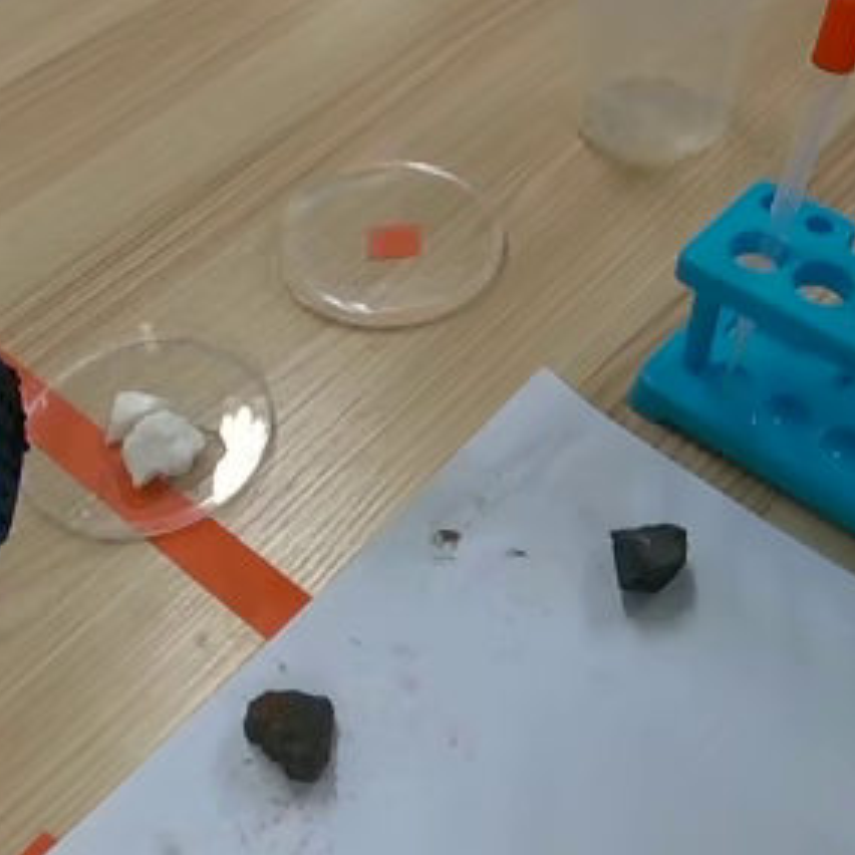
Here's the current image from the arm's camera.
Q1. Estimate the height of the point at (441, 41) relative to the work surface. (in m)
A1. Roughly 0.000m

